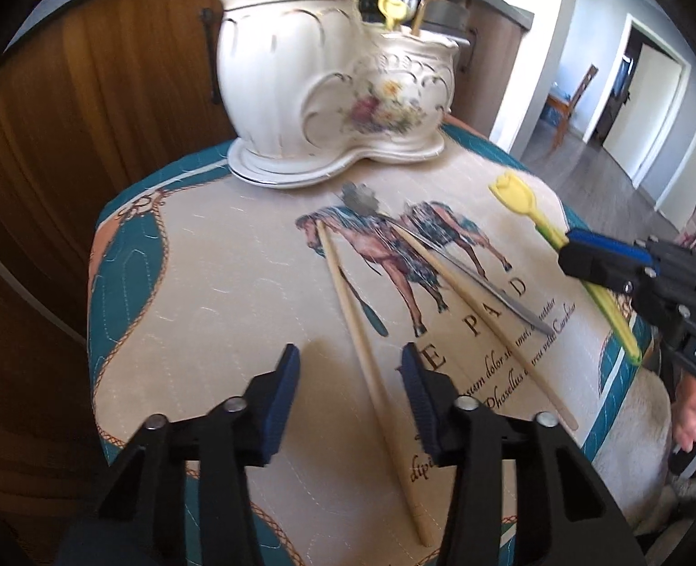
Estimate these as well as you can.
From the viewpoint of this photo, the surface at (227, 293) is 0.145 meters away.
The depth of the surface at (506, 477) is 0.098 meters.
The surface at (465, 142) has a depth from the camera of 0.263 meters.
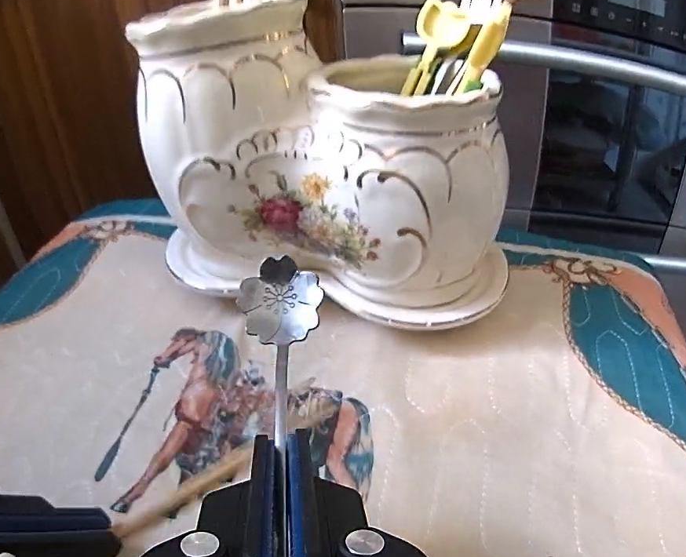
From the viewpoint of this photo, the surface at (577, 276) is 0.264 meters away.
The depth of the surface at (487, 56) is 0.161 meters.
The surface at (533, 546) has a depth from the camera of 0.142 meters.
